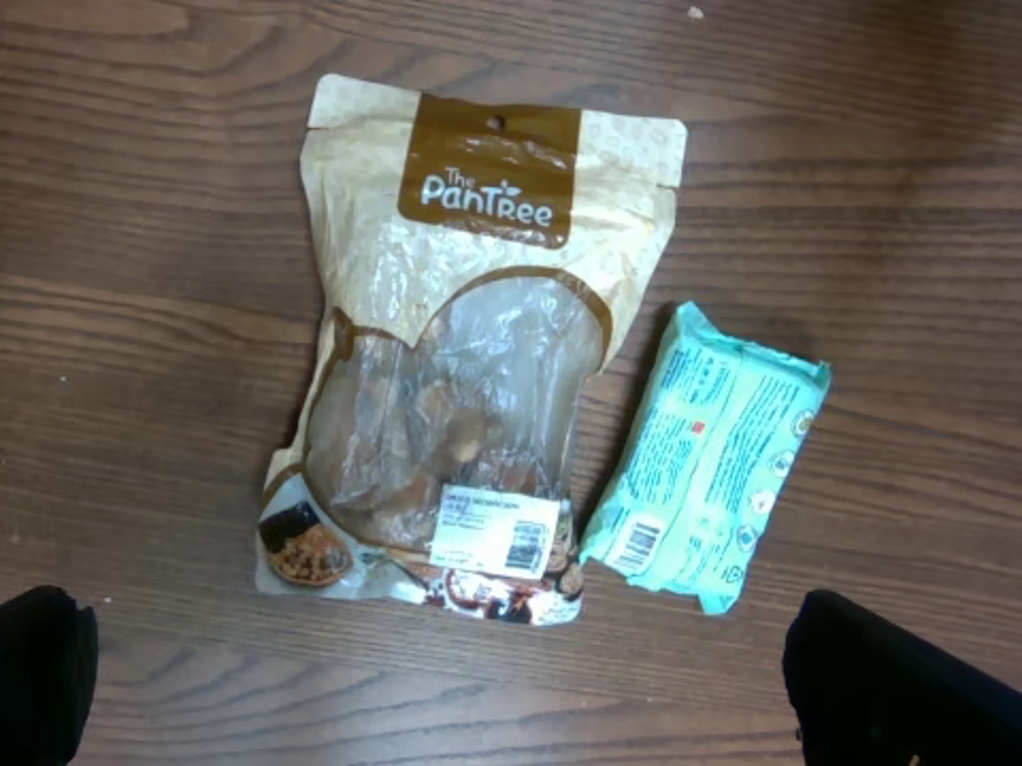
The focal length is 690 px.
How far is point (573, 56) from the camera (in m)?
0.303
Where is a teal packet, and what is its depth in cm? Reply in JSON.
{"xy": [735, 394], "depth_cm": 29.2}
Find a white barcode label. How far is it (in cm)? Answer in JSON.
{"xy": [492, 533], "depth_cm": 28.9}
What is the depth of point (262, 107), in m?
0.300
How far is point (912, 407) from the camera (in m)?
0.327
